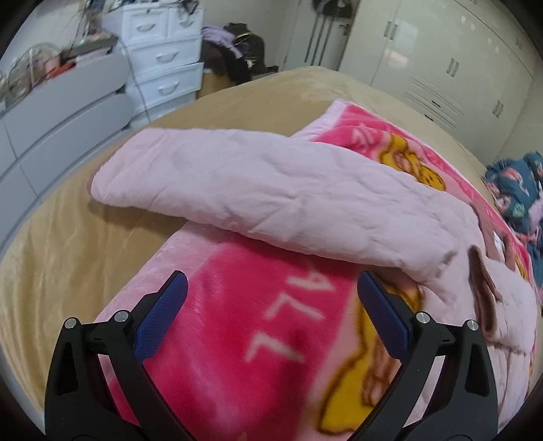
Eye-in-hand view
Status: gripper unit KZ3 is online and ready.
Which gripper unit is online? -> Gripper unit KZ3 is online.
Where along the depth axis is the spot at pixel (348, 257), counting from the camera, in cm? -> 16.6
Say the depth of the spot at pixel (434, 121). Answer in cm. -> 170.1
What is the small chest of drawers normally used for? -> storing things
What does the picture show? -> A gripper with blue fingertips is over a bed where a pale long-sleeved garment lies on a bright pink patterned blanket, with white cabinets and drawers in the background.
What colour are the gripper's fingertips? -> blue
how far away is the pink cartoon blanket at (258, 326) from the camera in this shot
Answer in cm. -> 13.9
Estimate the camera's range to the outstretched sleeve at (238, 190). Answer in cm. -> 17.3
